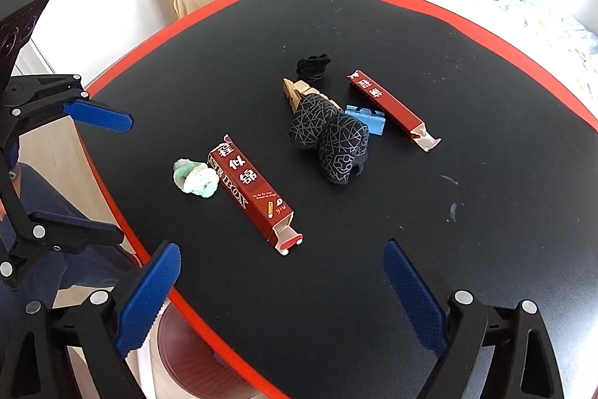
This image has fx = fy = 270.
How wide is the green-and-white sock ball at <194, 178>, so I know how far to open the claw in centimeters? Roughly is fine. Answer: Around 2 centimeters.
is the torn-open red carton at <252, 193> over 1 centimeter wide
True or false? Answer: True.
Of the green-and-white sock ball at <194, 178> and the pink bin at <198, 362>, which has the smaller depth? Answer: The green-and-white sock ball.
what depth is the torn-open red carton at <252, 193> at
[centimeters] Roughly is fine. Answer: Around 16 centimeters.
